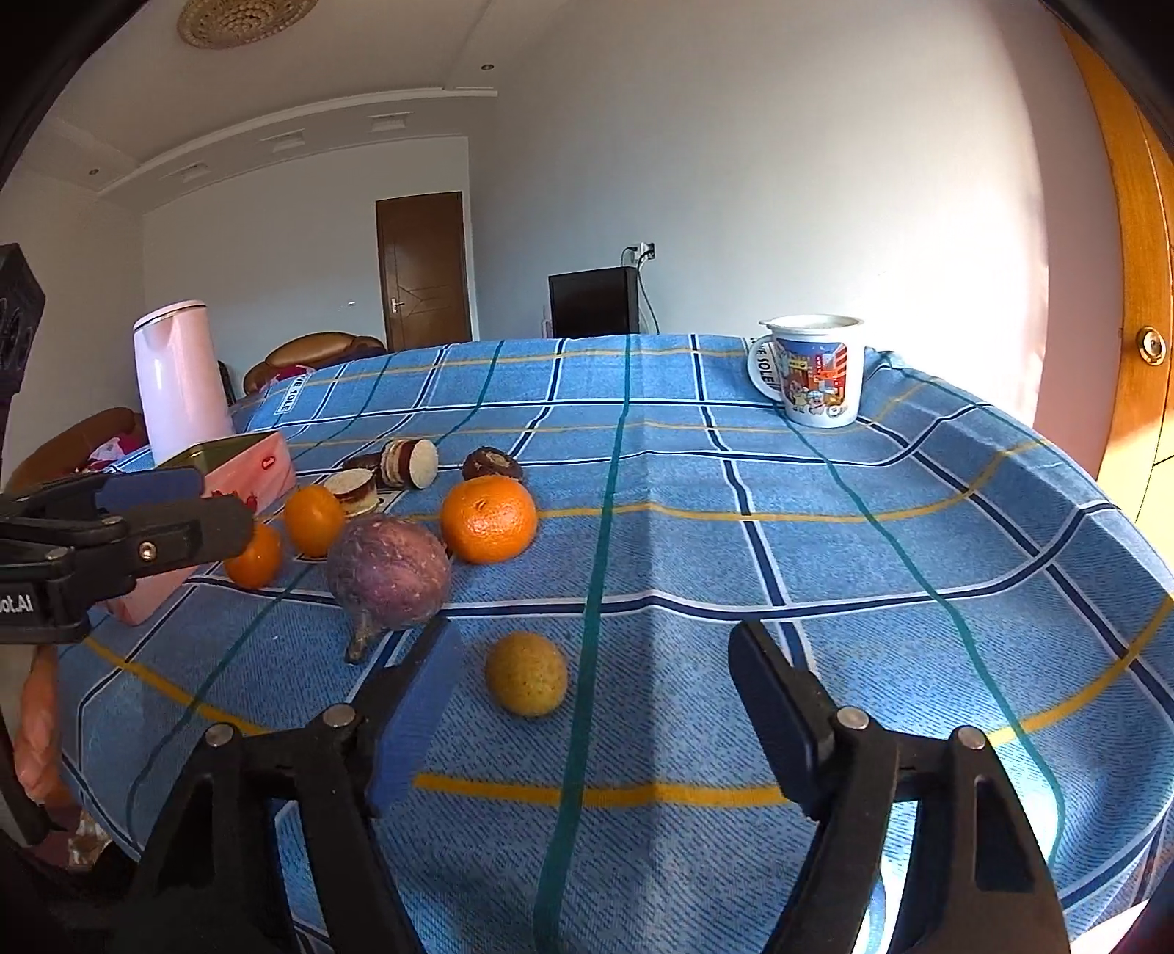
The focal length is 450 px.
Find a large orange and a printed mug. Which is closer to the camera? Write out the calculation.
Large orange: pixel (489, 517), depth: about 19.5 cm
Printed mug: pixel (815, 370), depth: about 35.1 cm
Compare the depths: 19.5 < 35.1
Closer to the camera: large orange
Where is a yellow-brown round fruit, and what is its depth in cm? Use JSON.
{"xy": [527, 674], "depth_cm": 12.4}
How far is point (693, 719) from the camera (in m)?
0.125
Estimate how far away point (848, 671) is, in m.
0.133
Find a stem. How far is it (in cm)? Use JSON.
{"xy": [359, 640], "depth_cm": 14.8}
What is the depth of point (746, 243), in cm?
120.3
